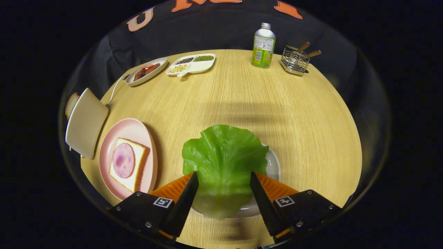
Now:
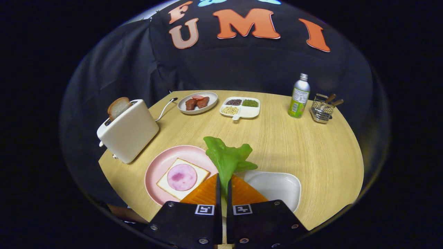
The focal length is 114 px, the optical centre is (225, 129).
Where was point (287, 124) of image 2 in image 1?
[251, 74]
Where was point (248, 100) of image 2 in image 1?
[202, 56]
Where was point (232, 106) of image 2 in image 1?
[181, 64]
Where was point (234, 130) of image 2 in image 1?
[180, 88]
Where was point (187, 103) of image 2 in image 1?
[136, 75]
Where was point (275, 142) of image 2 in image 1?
[233, 95]
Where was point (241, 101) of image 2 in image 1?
[193, 58]
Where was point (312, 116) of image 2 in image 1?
[283, 67]
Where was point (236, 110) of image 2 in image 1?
[185, 67]
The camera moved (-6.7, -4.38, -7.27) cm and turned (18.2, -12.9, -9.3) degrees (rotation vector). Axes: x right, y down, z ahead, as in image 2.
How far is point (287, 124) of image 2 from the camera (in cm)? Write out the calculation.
Match in image 1: (251, 74)
Lens distortion: too large to triangulate
Depth ≈ 35.2 cm
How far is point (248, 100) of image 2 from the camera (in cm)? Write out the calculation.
Match in image 1: (202, 56)
Lens distortion: too large to triangulate
Depth ≈ 49.0 cm
